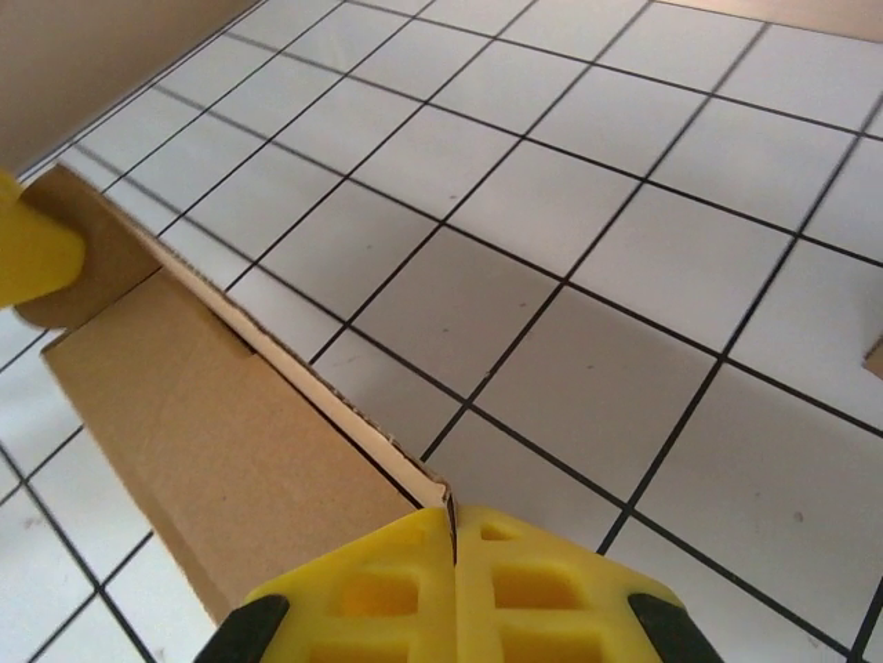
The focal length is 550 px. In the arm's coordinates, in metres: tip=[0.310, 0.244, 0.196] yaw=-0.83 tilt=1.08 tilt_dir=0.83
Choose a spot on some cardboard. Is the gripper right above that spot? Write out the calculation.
Cardboard: at (253, 468)
Where the gripper would land: (523, 647)
Gap right in the image: about -0.056 m
Gap up in the image: about 0.027 m
Image right, in the arm's axes = (cos(yaw), sin(yaw)) = (cos(-0.83), sin(-0.83)) = (0.675, -0.738)
Image up, in the arm's axes = (-sin(yaw), cos(yaw)) = (0.738, 0.675)
Move = gap right * image right + gap up * image up = -0.056 * (0.675, -0.738) + 0.027 * (0.738, 0.675) = (-0.018, 0.060) m
Target = tip + move = (0.310, 0.244) + (-0.018, 0.060) = (0.292, 0.304) m
Distance to move = sqrt((-0.018)^2 + 0.060^2) = 0.063 m
Lined up (within 0.02 m)? 0.063 >= 0.02, so no
